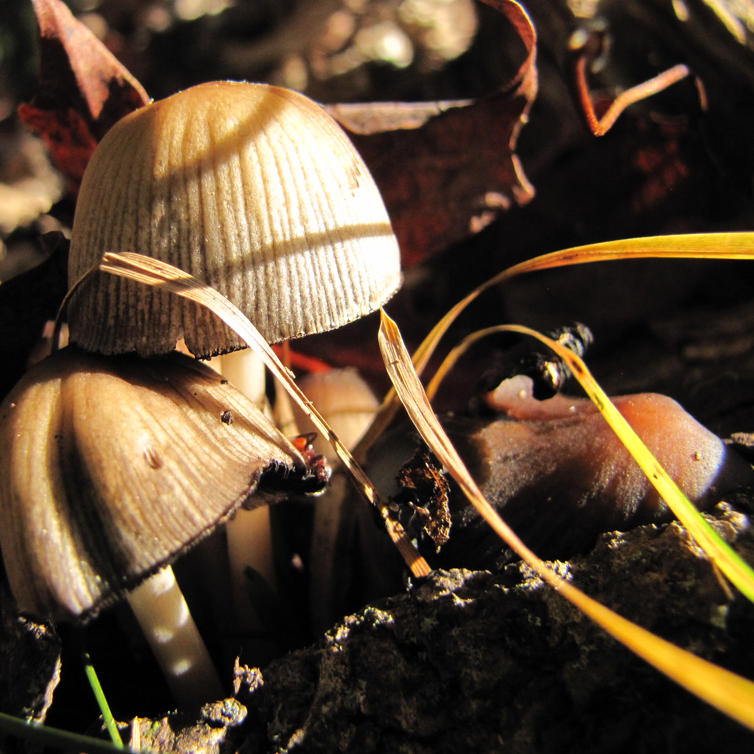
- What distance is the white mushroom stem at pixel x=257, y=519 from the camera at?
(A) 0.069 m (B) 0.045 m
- (A)
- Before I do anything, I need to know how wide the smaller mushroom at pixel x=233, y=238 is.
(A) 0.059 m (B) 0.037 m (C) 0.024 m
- (C)
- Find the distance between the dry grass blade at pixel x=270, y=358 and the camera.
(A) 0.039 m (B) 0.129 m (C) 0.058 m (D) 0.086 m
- (C)
